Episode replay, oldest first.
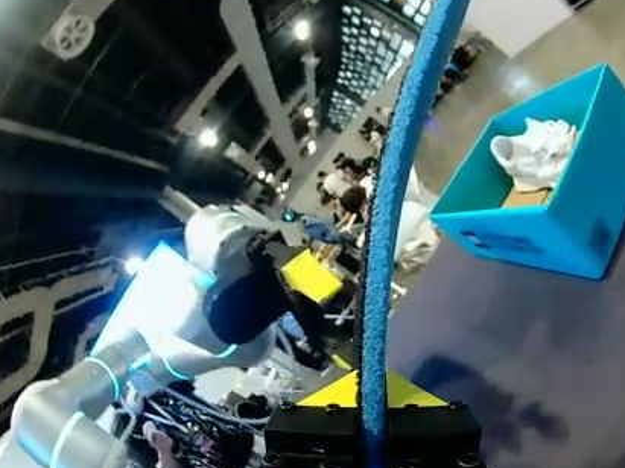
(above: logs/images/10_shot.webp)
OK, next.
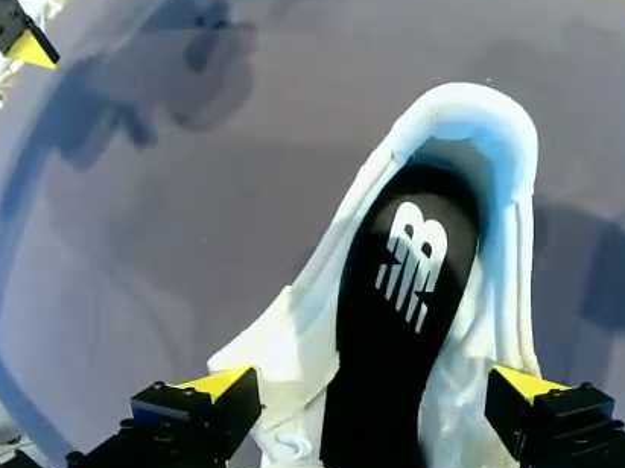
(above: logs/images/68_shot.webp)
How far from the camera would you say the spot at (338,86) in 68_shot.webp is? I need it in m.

That's 0.22 m.

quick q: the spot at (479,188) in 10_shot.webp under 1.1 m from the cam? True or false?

true

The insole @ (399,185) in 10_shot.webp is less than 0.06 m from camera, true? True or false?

false

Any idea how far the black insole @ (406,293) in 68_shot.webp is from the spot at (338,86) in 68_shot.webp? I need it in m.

Estimated: 0.15 m.

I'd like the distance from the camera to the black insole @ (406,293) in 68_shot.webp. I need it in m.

About 0.15 m.

